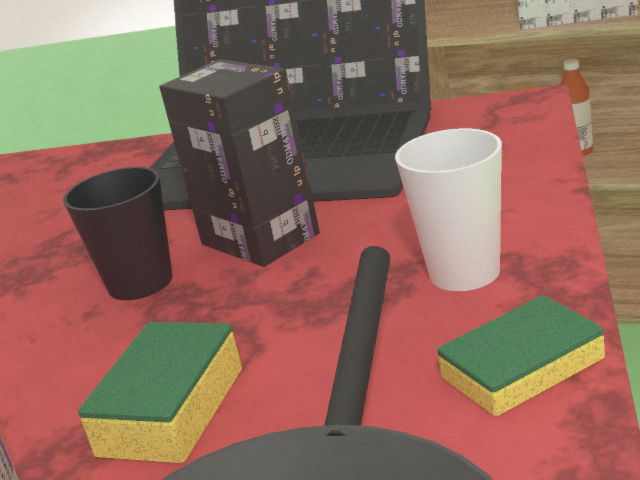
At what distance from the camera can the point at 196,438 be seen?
2.233ft

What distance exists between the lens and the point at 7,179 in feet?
3.960

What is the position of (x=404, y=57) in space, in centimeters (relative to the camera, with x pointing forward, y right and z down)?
(112.7, 9.4, -20.3)

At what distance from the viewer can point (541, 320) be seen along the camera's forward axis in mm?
692

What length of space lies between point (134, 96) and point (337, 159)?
3.352 meters

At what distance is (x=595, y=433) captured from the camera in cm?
61.9

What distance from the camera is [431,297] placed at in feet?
2.603

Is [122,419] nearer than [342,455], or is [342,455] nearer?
[342,455]

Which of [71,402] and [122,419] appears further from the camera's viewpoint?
[71,402]

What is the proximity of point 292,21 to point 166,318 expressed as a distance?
18.11 inches

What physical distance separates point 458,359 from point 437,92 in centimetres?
161.8

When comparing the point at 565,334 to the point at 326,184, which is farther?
the point at 326,184

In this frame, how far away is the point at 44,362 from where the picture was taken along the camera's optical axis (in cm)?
81.4

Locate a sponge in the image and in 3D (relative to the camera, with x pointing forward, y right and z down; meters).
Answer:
[521, 354], at (0.661, 0.132, 0.075)

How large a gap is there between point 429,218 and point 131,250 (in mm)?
259

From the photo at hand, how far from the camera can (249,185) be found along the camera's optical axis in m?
0.856

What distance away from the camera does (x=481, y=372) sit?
652 millimetres

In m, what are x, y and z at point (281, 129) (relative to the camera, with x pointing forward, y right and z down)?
(0.867, -0.033, -0.095)
